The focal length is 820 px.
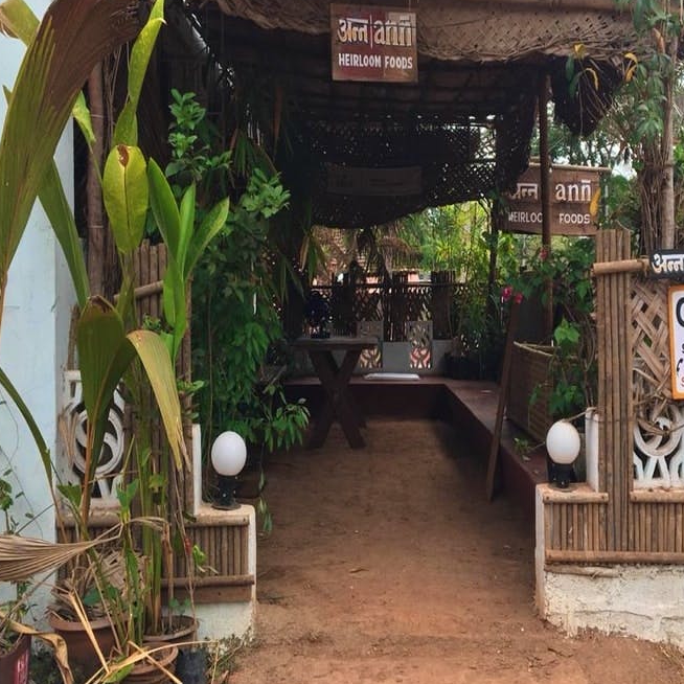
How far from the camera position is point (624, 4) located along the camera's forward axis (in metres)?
3.24

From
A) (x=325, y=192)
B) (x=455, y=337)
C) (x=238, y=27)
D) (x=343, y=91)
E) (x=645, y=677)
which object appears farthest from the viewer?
(x=455, y=337)

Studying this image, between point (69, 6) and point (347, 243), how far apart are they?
32.0 feet

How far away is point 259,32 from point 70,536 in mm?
2908

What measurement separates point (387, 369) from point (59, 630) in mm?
6425

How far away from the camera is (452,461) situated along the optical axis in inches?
247

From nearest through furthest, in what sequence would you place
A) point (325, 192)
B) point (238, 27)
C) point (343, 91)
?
point (238, 27), point (343, 91), point (325, 192)

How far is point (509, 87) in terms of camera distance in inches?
227

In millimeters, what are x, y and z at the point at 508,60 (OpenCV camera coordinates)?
(789, -1335, 3725)

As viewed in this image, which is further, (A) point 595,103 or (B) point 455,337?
(B) point 455,337

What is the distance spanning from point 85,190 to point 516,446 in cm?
291

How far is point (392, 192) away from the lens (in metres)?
7.42

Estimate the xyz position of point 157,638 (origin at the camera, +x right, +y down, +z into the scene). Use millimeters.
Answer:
(-627, 1013, 2958)

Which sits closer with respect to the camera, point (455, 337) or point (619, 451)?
point (619, 451)

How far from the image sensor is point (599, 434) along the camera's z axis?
3.32 metres

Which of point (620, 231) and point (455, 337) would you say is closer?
point (620, 231)

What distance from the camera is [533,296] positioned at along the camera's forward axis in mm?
5096

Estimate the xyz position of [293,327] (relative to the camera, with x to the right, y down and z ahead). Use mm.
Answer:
(-468, -145, 8043)

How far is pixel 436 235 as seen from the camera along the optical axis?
42.5 feet

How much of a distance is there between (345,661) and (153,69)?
9.55 ft

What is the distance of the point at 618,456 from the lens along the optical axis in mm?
3319

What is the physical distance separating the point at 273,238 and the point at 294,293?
240 cm

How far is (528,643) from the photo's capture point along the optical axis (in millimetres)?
3305
